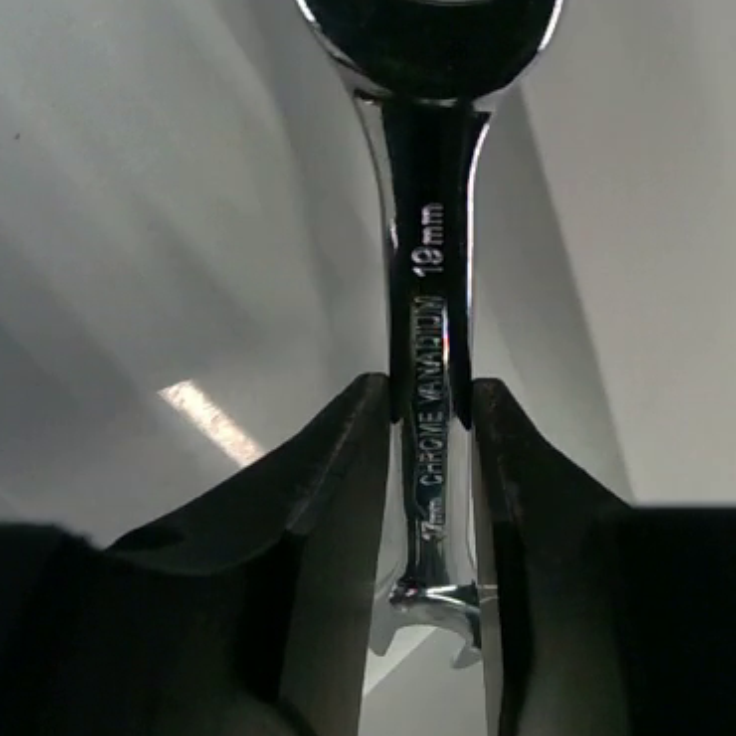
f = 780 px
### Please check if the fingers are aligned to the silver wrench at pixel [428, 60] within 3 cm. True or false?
false

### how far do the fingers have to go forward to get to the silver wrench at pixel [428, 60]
Around 0.9 cm to go.

